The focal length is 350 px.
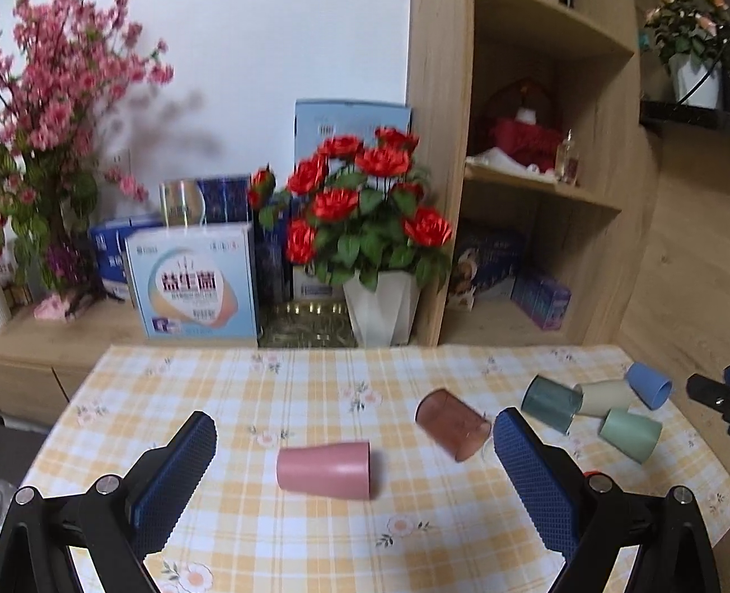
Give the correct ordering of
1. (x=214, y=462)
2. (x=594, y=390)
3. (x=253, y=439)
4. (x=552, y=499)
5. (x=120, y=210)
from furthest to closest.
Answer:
(x=120, y=210), (x=594, y=390), (x=253, y=439), (x=214, y=462), (x=552, y=499)

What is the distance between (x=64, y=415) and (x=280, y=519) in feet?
1.378

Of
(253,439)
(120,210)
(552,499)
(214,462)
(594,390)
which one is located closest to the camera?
(552,499)

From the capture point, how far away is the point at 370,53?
0.722 meters

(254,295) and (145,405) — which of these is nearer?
(145,405)

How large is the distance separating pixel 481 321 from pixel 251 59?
89.9 cm

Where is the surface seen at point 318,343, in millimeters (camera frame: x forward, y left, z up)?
(713, 98, -99)

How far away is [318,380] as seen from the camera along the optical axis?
1.855ft

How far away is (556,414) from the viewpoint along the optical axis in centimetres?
45.4

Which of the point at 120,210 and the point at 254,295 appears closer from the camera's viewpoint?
the point at 254,295

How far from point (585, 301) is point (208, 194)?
0.915 meters

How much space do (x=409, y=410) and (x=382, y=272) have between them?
0.232 m

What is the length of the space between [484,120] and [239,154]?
2.048 ft

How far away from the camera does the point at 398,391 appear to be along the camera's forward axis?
1.815 feet

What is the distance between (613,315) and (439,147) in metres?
0.598

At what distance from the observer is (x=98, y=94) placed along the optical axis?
1.994 feet

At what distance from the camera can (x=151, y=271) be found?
61.3 centimetres

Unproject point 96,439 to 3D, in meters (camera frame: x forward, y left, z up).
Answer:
(0.368, 0.404, -0.212)

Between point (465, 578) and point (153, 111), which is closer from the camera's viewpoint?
point (465, 578)

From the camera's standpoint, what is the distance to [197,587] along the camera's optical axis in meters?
0.225

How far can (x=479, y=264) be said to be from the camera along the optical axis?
3.000 feet

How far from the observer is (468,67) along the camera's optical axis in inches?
17.55

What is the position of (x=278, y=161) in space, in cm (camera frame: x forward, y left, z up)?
(82.8, 22.1, 35.1)
